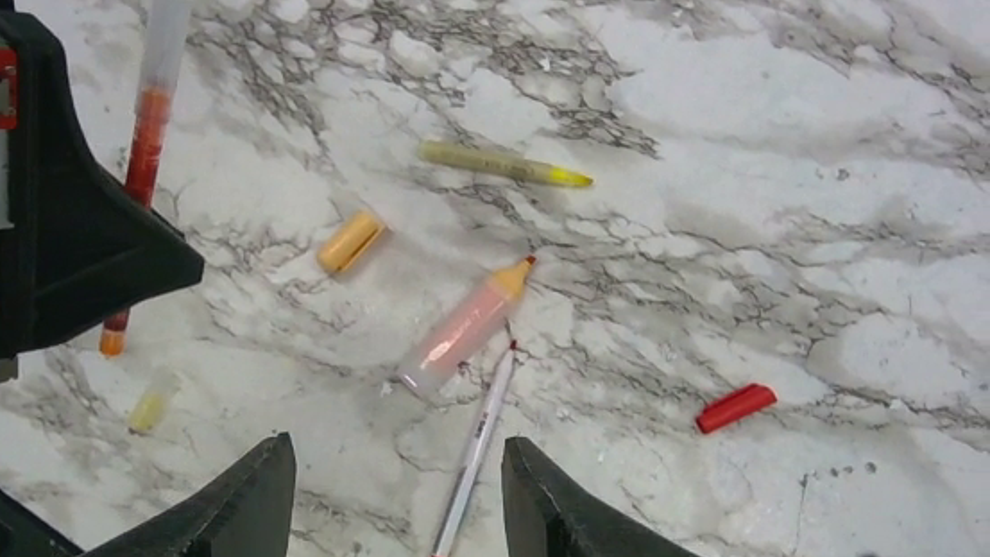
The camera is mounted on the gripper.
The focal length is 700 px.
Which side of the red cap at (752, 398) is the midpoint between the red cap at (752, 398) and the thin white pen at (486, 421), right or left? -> left
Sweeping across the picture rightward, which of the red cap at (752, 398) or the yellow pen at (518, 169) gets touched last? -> the red cap
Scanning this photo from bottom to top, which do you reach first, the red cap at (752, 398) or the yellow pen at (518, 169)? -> the red cap
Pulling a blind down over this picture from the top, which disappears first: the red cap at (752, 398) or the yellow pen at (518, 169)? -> the yellow pen
